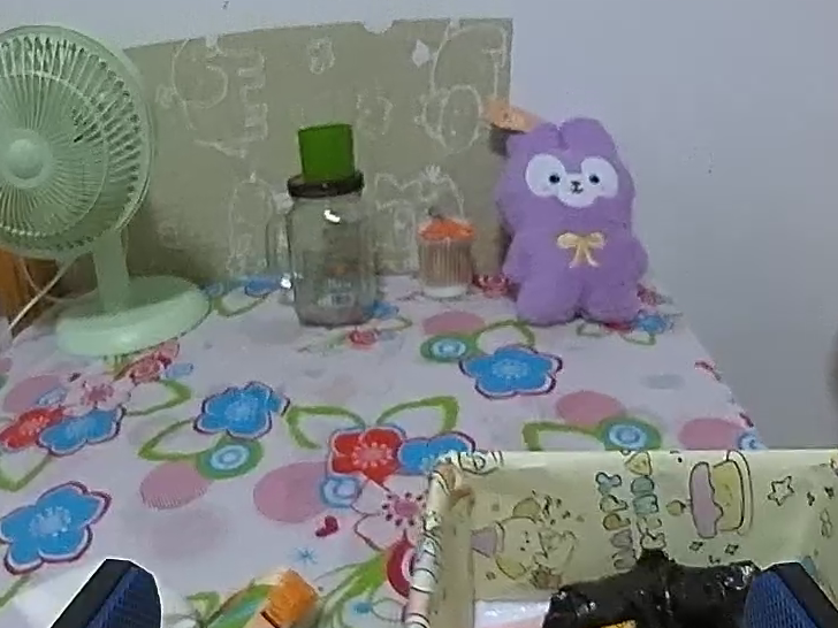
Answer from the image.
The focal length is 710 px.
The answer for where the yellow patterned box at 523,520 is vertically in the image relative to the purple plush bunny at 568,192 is down.
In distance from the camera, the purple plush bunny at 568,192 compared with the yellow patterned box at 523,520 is farther.
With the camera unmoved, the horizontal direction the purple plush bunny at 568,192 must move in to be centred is left.
